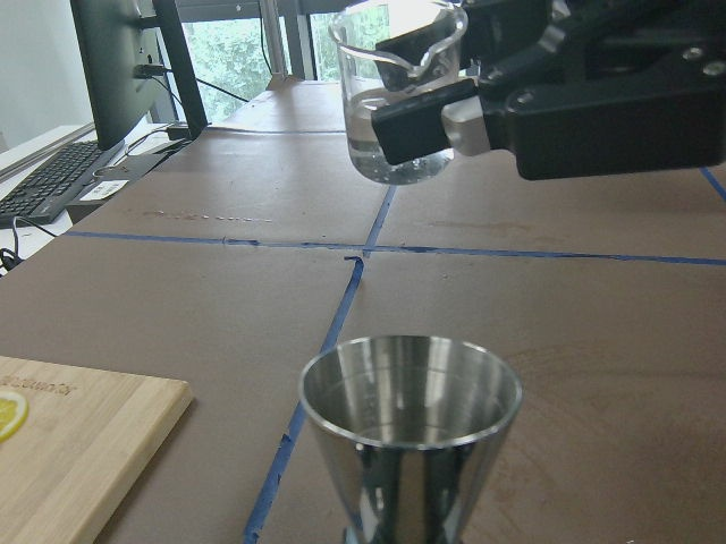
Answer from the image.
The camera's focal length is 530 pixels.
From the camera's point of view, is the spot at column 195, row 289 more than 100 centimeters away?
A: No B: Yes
A

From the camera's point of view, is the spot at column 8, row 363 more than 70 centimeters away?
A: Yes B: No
B

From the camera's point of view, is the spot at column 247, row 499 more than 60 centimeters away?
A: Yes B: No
B

